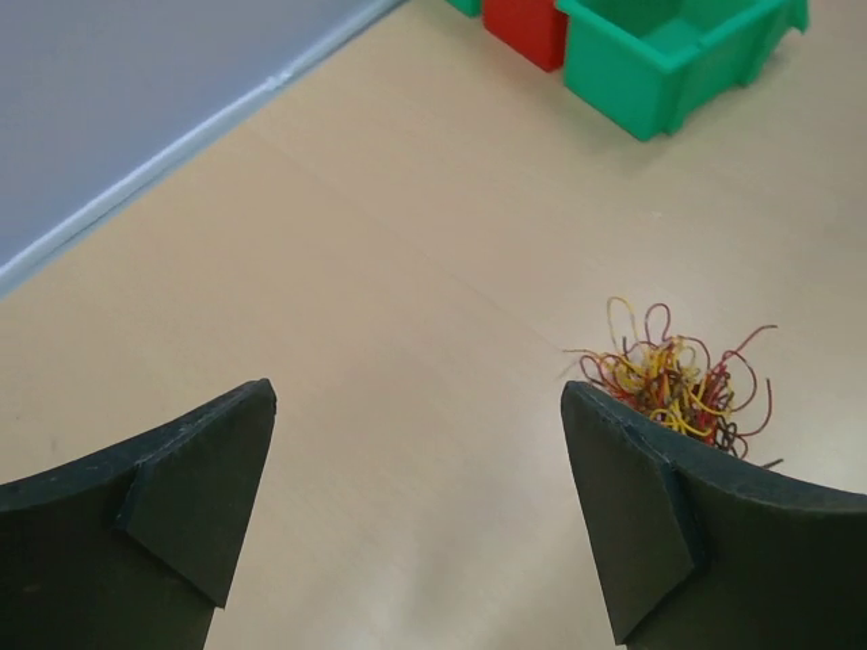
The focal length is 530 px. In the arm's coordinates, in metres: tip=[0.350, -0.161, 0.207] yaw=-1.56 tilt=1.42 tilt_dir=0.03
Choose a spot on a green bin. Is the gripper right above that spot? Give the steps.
Green bin: pixel (645, 60)
Going straight down, the gripper lands at: (476, 521)
Gap right in the image ≈ 0.142 m
Gap up in the image ≈ 0.301 m
Image right, in the arm's axes = (cos(yaw), sin(yaw)) = (cos(-1.56), sin(-1.56)) = (0.011, -1.000)
Image up, in the arm's axes = (-sin(yaw), cos(yaw)) = (1.000, 0.011)
Move = gap right × image right + gap up × image up = 0.142 × (0.011, -1.000) + 0.301 × (1.000, 0.011) = (0.303, -0.139) m
Goal = tip + move = (0.350, -0.161) + (0.303, -0.139) = (0.653, -0.300) m
Length of the move = √(0.303² + (-0.139)²) = 0.333 m
Lined up (within 0.02 m)? 0.333 ≥ 0.02, so no
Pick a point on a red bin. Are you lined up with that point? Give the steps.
Red bin: pixel (531, 26)
Going straight down, the gripper lands at: (476, 521)
Gap right in the image ≈ 0.071 m
Gap up in the image ≈ 0.414 m
Image right, in the arm's axes = (cos(yaw), sin(yaw)) = (cos(-1.56), sin(-1.56)) = (0.011, -1.000)
Image up, in the arm's axes = (-sin(yaw), cos(yaw)) = (1.000, 0.011)
Move = gap right × image right + gap up × image up = 0.071 × (0.011, -1.000) + 0.414 × (1.000, 0.011) = (0.415, -0.066) m
Goal = tip + move = (0.350, -0.161) + (0.415, -0.066) = (0.765, -0.227) m
Length of the move = √(0.415² + (-0.066)²) = 0.420 m
Lined up (within 0.02 m)? 0.420 ≥ 0.02, so no
